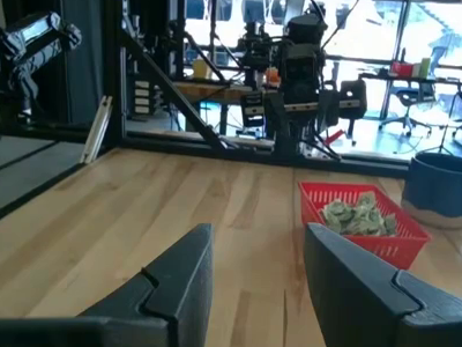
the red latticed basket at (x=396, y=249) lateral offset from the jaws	15.8 cm right
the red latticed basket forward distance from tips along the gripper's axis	23.8 cm
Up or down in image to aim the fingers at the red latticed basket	Down
